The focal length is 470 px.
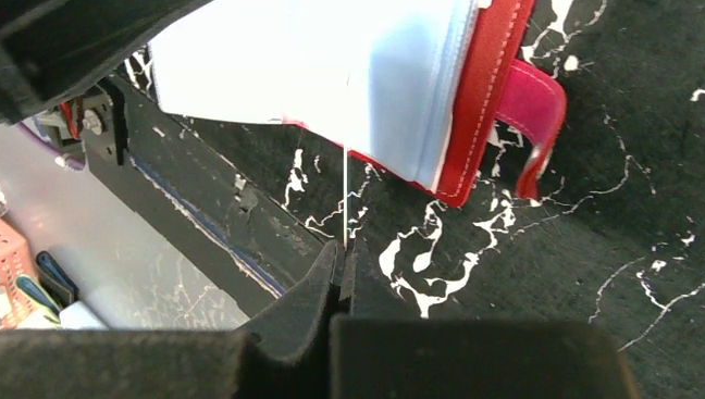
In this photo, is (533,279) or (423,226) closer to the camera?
(533,279)

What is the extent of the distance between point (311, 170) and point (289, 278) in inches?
3.54

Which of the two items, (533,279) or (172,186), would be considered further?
(172,186)

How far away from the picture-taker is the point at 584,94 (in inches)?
5.63

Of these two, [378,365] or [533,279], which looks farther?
[533,279]

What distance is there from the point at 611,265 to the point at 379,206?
10.0cm

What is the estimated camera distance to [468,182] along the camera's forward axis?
7.02 inches

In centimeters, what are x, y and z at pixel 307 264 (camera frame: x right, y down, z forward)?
(-2.6, 3.8, 27.9)

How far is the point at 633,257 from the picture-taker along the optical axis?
0.156 meters

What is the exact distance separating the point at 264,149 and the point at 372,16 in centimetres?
11.2

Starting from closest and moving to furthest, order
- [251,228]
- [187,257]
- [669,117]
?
[669,117], [251,228], [187,257]

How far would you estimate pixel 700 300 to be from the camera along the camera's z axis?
0.149 meters

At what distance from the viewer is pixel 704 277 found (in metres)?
0.145

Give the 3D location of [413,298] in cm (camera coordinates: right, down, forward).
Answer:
(3.1, 4.9, 23.4)

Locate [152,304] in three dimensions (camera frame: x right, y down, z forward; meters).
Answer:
(-0.200, 0.106, 0.481)

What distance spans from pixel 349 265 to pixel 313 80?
97mm

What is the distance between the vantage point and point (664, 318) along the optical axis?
0.159m

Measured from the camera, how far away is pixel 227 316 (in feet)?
1.237

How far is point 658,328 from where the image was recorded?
0.162 meters

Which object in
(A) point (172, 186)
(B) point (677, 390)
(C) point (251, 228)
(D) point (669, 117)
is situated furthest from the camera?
(A) point (172, 186)

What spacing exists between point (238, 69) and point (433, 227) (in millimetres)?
107

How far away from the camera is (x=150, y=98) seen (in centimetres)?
30.2

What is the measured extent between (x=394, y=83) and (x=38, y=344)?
0.495 ft
